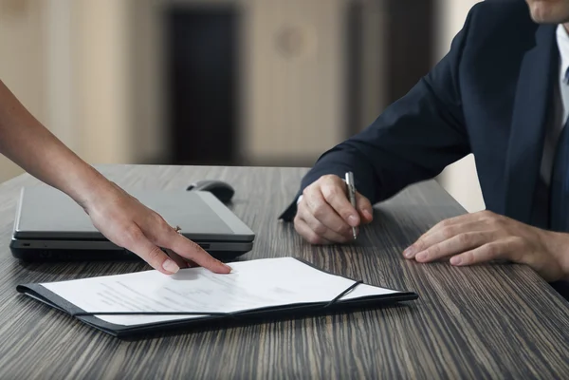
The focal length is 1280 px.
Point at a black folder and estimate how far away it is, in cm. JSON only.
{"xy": [212, 317], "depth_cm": 128.2}
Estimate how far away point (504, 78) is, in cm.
200.7
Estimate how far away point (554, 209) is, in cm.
189.8
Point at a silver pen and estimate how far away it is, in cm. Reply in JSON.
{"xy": [352, 196], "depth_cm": 175.3}
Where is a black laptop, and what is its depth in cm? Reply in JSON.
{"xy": [85, 242], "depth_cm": 154.4}
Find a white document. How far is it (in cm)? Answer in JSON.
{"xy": [209, 289], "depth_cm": 137.6}
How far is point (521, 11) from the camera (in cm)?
203.8
